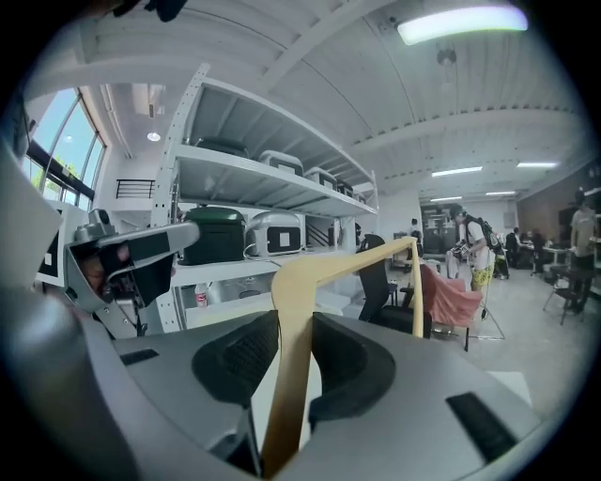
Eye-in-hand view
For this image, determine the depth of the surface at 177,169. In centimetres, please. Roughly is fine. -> ~43 centimetres
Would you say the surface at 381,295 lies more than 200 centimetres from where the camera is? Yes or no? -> No
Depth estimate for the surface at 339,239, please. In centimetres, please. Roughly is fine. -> ~203 centimetres
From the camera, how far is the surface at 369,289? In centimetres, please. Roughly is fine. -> ~98 centimetres
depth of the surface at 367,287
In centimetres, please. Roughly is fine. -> ~98 centimetres
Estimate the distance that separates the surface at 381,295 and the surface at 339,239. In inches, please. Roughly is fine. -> ~43 inches
